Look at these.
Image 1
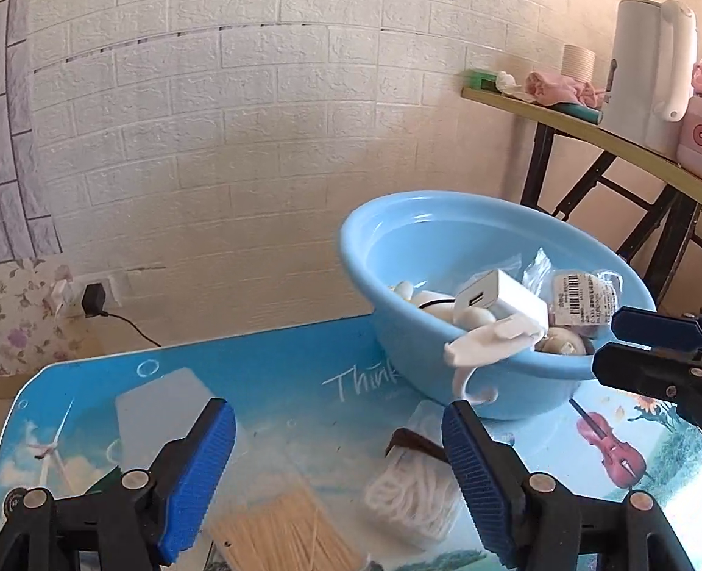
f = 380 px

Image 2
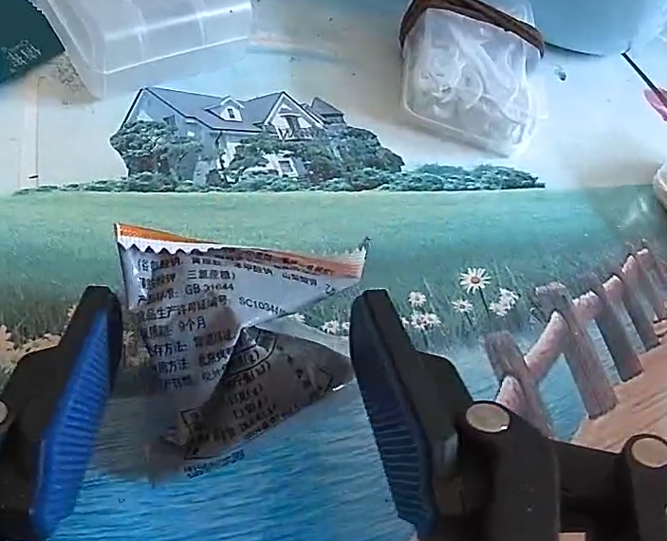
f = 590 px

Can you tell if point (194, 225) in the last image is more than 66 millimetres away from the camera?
Yes
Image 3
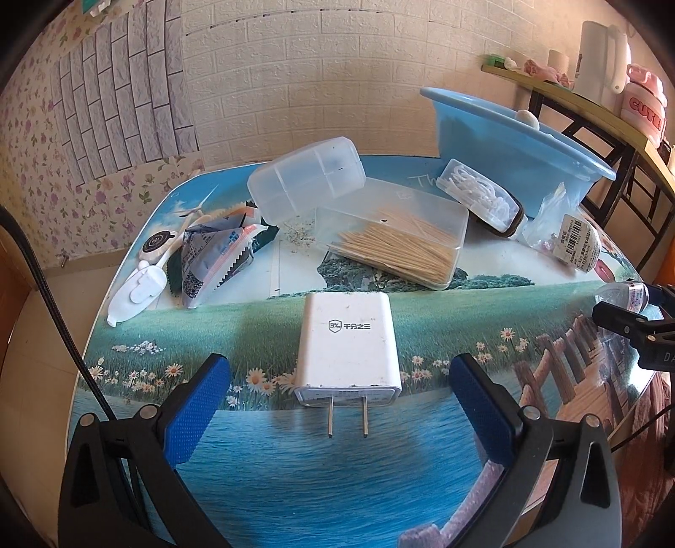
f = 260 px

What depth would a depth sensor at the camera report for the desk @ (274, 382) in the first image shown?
It's 266 millimetres away.
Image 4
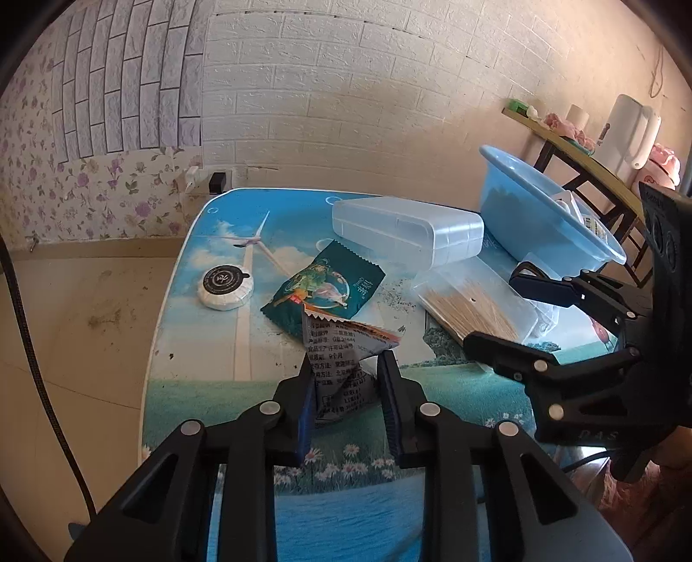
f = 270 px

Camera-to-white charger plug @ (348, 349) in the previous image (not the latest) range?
Depth: 93 millimetres.
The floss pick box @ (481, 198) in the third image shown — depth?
Somewhere near 145 millimetres.
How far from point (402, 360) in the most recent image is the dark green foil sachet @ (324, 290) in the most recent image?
Best guess: 64 millimetres.
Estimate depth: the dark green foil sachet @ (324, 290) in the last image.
I'd estimate 164 millimetres.
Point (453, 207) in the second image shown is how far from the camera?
Its depth is about 192 millimetres.
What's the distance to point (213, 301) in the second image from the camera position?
I'd say 114 millimetres.
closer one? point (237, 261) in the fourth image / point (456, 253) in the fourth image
The closer one is point (456, 253) in the fourth image.
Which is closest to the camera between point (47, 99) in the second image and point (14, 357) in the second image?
Point (14, 357) in the second image is closer to the camera.
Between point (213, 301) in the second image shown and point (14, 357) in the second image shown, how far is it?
Looks like 55 millimetres.
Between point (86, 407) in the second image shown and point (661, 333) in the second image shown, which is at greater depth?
Point (661, 333) in the second image shown lies farther out.
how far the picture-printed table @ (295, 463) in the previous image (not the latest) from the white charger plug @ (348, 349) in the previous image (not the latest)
Estimated: 53 millimetres.
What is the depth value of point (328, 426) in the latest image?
Roughly 120 millimetres from the viewpoint.
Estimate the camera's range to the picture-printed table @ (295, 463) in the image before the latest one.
The picture-printed table @ (295, 463) in the image before the latest one sits about 84 millimetres away.
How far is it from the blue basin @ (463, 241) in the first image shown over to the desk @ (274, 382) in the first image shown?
Straight line: 230 millimetres.
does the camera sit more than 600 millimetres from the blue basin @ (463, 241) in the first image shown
No
